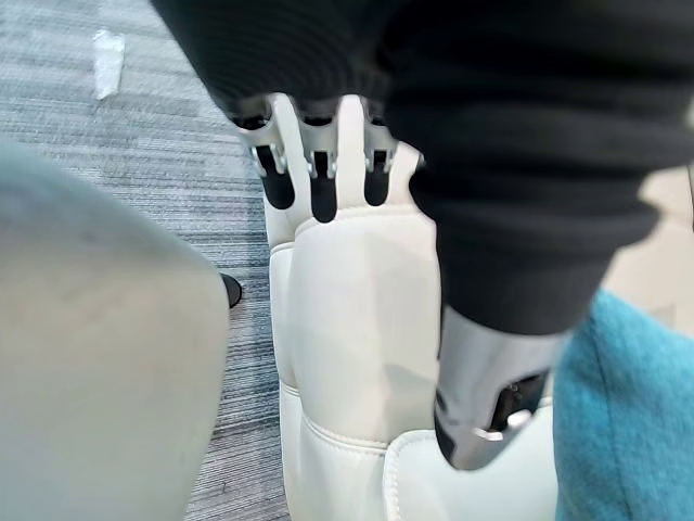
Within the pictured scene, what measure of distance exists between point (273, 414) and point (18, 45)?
756 mm

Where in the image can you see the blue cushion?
[628, 424]

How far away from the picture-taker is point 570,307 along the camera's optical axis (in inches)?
2.45

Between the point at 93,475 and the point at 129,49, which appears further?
the point at 129,49

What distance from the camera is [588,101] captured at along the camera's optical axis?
0.157 feet

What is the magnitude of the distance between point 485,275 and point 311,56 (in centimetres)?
5.2

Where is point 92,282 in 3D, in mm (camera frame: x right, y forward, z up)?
(-89, 112, -4)

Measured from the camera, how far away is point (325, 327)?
30.2 centimetres

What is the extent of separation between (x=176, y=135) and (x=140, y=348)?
1.975 ft

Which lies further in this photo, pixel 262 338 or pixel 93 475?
pixel 262 338

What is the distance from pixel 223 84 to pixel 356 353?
236 millimetres

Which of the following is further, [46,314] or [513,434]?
[46,314]

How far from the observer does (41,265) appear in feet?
0.335

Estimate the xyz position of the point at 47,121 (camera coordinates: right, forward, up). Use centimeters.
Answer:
(-50.4, 53.7, 24.2)

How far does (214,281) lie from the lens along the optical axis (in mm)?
169

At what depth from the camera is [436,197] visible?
0.062 metres

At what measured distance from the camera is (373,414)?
26.9 centimetres

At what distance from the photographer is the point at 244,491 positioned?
574 millimetres
